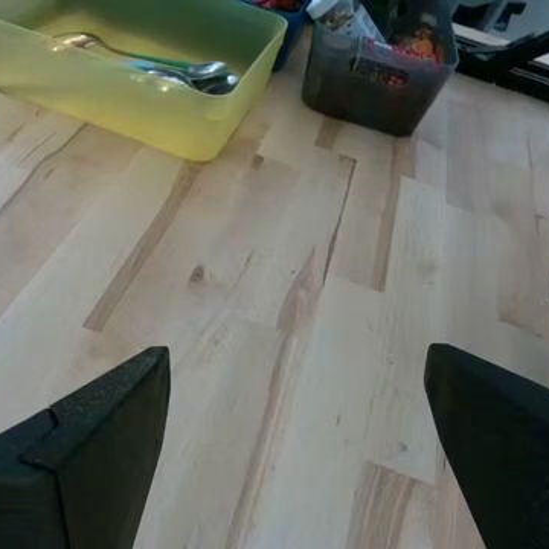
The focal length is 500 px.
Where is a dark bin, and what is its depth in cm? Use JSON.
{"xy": [382, 105], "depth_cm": 48.2}
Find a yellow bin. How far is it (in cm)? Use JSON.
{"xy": [77, 81], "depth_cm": 38.8}
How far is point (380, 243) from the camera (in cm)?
39.2
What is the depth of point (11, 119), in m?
0.400
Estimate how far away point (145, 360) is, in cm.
9.7
